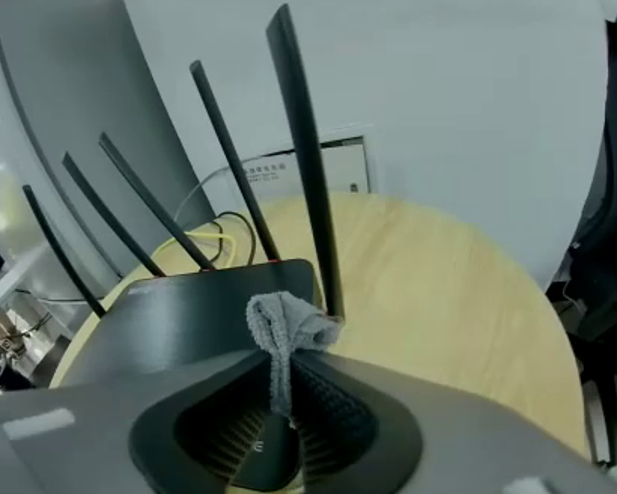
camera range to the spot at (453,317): 17.0 cm
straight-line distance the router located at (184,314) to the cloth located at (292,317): 12.6 cm
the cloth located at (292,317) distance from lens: 10.7 cm
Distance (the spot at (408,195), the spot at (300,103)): 37.3 cm
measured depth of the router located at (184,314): 17.8 cm
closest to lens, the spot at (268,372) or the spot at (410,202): the spot at (268,372)
